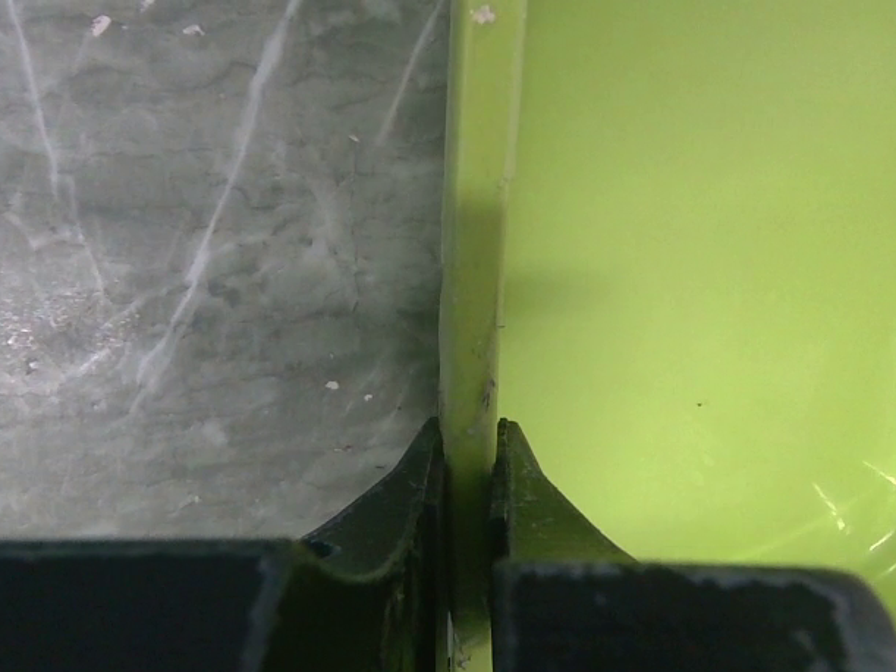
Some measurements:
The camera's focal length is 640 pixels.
The lateral offset of the large container @ x=789, y=194 from the gripper fingertips is 96 millimeters to the right.
Along the gripper's pointing direction, the large container @ x=789, y=194 lies ahead of the fingertips by 88 millimeters.
